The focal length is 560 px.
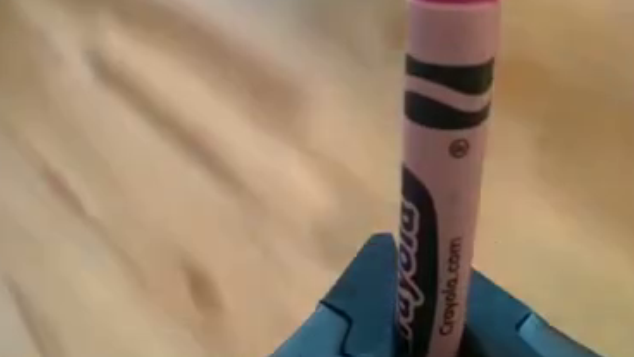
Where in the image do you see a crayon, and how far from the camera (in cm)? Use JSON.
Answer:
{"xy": [447, 133], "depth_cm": 6.0}

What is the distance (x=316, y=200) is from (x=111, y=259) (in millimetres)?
188

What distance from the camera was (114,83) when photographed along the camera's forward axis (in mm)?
465

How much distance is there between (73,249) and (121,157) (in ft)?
0.285

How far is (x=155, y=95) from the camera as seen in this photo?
0.436 meters

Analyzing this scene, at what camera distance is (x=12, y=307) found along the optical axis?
50.2 centimetres

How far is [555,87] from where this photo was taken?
0.887 feet

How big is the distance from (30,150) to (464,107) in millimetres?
533

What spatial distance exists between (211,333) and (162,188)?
11.2cm

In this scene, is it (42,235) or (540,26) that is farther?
(42,235)

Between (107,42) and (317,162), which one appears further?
(107,42)

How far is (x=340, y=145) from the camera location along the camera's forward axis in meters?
0.338

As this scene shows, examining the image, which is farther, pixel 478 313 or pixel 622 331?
pixel 622 331

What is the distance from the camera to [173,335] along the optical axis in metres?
0.395

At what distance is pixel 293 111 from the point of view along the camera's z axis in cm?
36.1

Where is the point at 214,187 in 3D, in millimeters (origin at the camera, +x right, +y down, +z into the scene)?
(-69, 6, 390)

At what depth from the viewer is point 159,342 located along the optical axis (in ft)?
1.315

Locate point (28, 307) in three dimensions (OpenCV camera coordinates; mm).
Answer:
(-239, 108, 489)
